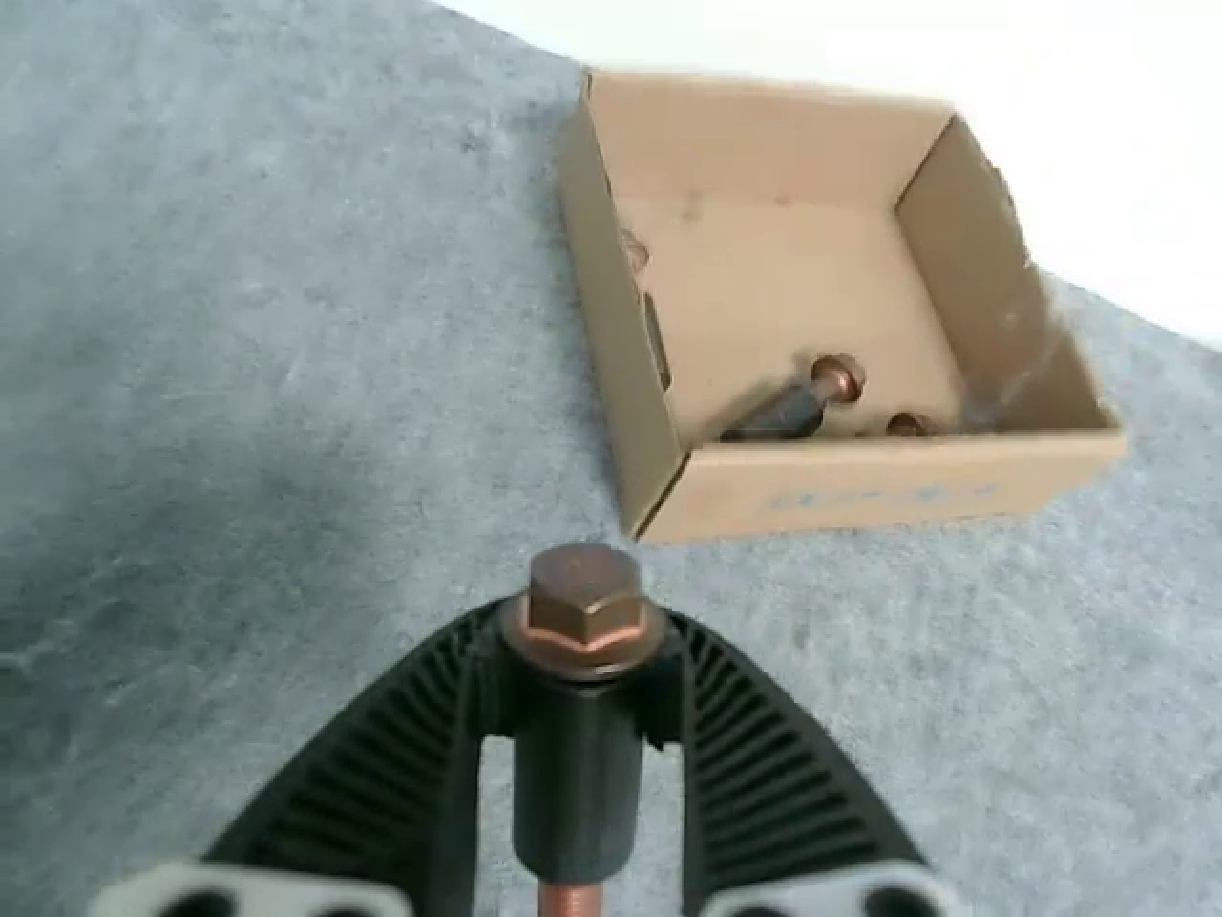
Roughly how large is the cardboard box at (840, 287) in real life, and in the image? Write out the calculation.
True size: about 16.5 cm
Edges: (584, 314), (1036, 268)
Size in the image = sqrt((1036 - 584)^2 + (314 - 268)^2) = 454 px
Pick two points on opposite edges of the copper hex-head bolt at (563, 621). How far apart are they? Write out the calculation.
True size: about 1.8 cm
Edges: (513, 648), (640, 582)
Size in the image = sqrt((640 - 513)^2 + (648 - 582)^2) = 143 px
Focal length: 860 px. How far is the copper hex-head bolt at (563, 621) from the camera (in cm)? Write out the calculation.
Distance from the camera = focal length * true size / size in the image = 860 * 1.8 / 143 = 10.8 cm
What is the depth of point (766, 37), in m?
0.350
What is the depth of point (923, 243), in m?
0.366
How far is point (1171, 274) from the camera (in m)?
0.382
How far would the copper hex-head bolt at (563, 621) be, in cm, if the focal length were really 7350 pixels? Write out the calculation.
Distance from the camera = focal length * true size / size in the image = 7350 * 1.8 / 143 = 92.5 cm
